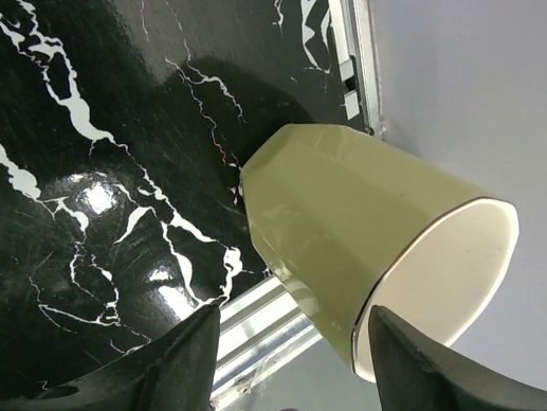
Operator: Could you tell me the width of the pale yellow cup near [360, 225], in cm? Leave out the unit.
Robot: 7.4
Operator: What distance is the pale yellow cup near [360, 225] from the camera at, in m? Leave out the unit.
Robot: 0.135
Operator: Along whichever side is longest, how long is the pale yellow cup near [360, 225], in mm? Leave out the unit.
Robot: 117
